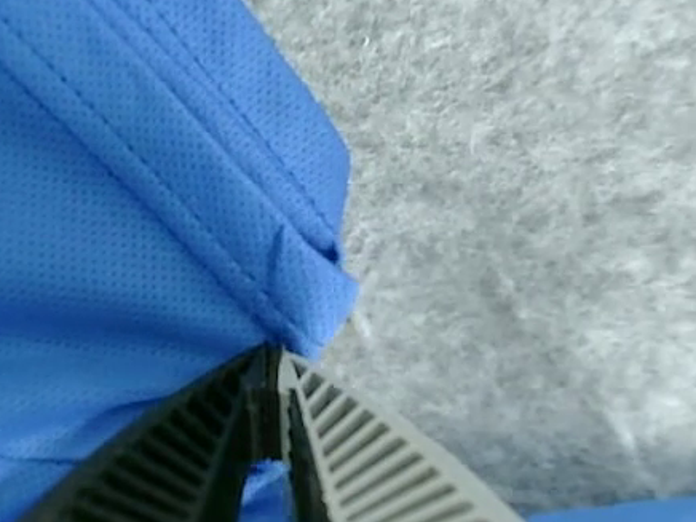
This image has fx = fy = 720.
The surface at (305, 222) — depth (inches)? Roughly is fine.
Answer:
I'd estimate 5 inches.
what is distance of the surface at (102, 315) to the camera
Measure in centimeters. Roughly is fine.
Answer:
Around 12 centimeters.
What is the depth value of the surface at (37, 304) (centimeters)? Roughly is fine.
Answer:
Depth: 12 centimeters.
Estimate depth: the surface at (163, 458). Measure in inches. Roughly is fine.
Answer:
The surface at (163, 458) sits about 4 inches away.
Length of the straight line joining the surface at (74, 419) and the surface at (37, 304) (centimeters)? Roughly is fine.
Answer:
My estimate is 2 centimeters.
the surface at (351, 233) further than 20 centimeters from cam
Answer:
no
